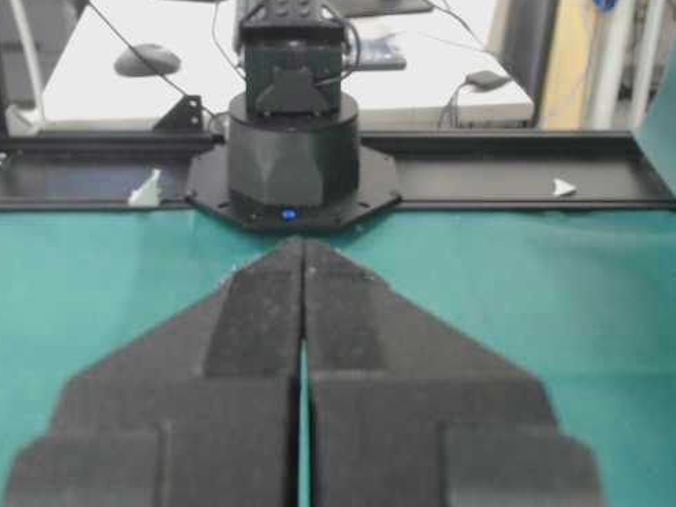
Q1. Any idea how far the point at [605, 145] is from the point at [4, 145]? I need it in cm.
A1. 64.0 centimeters.

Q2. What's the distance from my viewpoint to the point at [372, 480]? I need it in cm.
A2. 8.1 centimeters.

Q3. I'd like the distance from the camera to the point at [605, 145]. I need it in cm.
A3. 96.9 centimeters.

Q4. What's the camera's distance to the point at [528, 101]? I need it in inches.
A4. 44.5 inches.

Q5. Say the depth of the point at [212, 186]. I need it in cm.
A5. 82.9 centimeters.

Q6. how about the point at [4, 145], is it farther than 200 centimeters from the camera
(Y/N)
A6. N.

